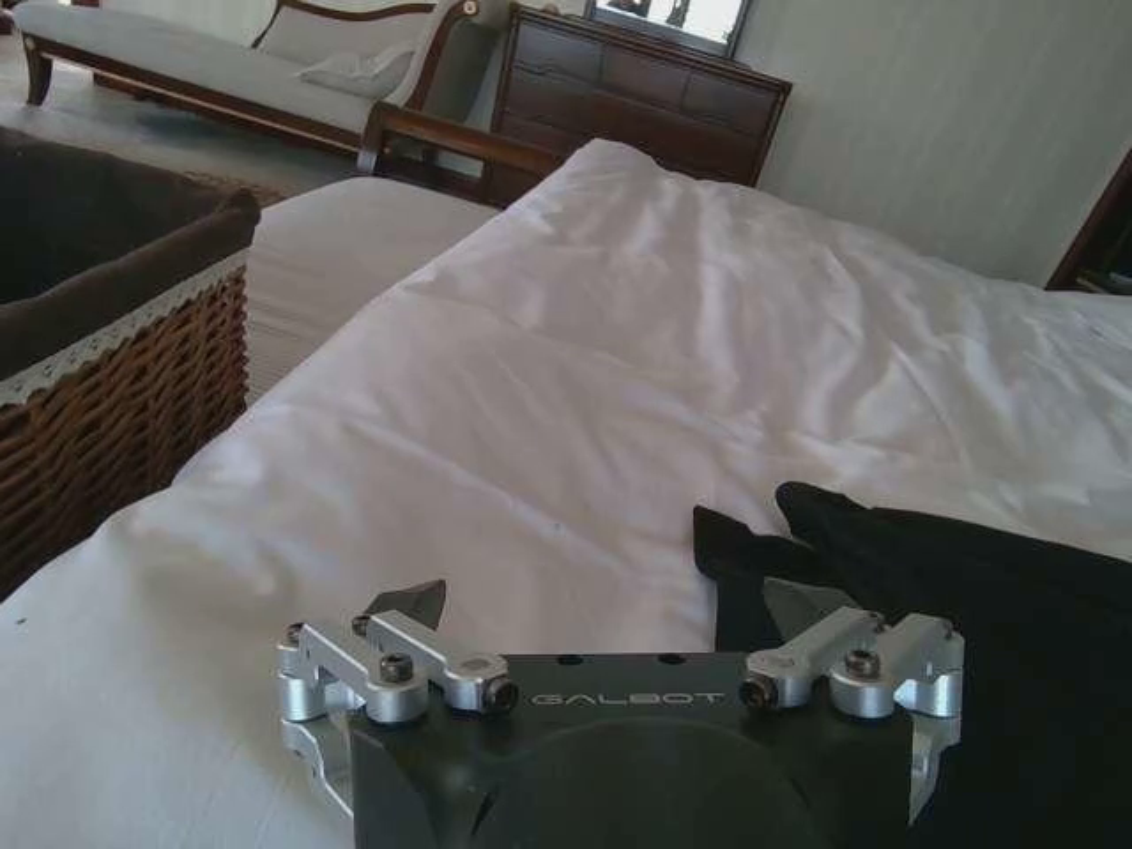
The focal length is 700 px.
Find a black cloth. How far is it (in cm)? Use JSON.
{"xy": [1039, 609], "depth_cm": 35.3}
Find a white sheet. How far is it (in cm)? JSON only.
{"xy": [650, 344], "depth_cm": 59.1}
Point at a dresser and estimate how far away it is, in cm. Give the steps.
Position in the image: (584, 80)
Endpoints: (503, 70), (774, 131)
Size in the image = sqrt((774 - 503)**2 + (131 - 70)**2) = 278 px
True size ~ 113.0 cm
Depth = focal length * true size / size in the image = 700 * 113.0 / 278 = 284.5 cm
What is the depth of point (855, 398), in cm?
61.0
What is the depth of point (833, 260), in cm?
105.7
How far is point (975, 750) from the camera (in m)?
0.27
